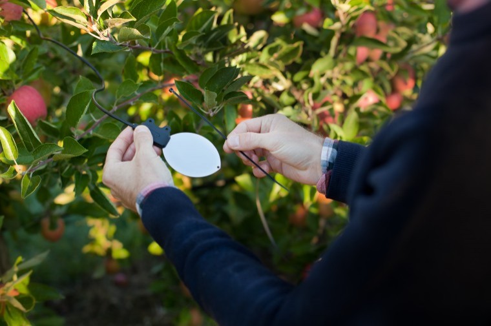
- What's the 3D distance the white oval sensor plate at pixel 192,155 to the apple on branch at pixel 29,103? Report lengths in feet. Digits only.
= 1
